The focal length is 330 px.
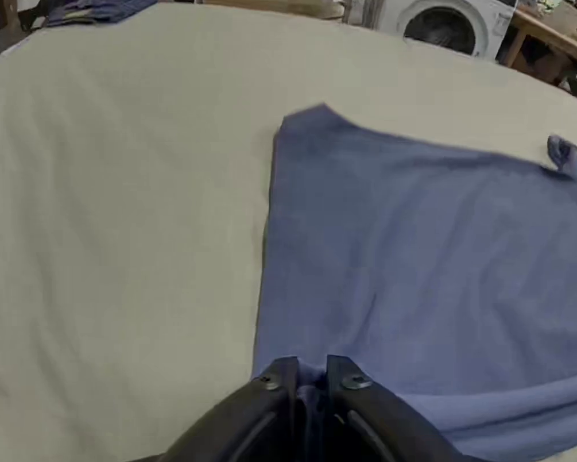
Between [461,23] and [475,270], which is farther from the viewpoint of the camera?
[461,23]

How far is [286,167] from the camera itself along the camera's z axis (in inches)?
12.80

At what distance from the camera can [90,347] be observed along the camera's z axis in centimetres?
19.3

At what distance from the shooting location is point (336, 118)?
363 mm

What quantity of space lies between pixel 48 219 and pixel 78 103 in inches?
8.39

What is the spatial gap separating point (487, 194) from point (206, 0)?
5.429 feet

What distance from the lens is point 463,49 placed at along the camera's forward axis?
3.972ft

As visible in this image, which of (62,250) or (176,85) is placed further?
(176,85)

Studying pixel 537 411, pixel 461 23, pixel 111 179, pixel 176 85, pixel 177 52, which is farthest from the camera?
pixel 461 23

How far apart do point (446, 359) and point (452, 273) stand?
0.276ft

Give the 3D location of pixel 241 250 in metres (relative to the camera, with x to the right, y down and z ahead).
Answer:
(-0.038, 0.016, 0.262)

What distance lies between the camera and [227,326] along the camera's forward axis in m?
0.220

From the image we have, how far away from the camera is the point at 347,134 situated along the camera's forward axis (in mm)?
366

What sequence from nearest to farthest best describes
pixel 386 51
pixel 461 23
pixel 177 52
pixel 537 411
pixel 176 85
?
pixel 537 411, pixel 176 85, pixel 177 52, pixel 386 51, pixel 461 23

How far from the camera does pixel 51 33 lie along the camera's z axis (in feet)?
1.861

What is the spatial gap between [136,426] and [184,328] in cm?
7.5

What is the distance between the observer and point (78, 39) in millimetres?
531

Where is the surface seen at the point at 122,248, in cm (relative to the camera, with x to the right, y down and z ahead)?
(-13.5, 1.5, 24.6)

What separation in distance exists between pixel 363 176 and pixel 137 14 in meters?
0.771

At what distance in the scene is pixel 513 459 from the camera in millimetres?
144

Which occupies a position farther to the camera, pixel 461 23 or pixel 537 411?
pixel 461 23

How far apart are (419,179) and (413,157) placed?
37 millimetres

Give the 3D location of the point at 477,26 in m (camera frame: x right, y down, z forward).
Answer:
(0.823, -0.895, 1.090)
